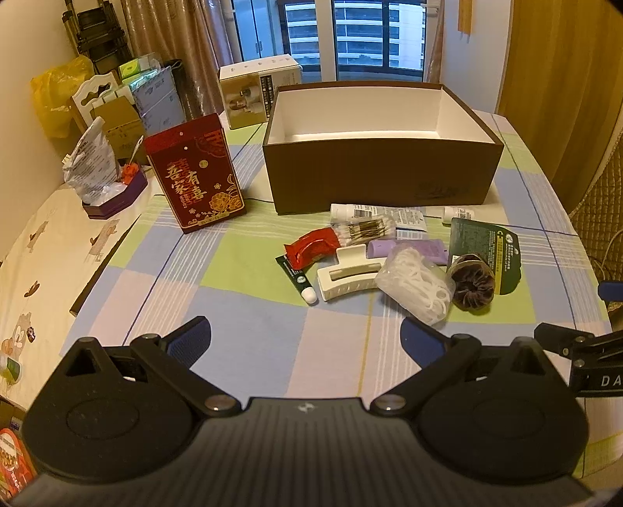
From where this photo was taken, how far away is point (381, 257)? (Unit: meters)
0.357 metres.
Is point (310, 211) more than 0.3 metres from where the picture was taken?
Yes.
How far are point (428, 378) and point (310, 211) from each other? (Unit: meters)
0.396 metres.
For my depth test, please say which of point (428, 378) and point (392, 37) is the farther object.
Point (392, 37).
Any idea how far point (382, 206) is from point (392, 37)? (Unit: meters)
2.901 metres.
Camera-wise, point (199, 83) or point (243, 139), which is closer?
Point (243, 139).
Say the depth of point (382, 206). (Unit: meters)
0.446 metres.
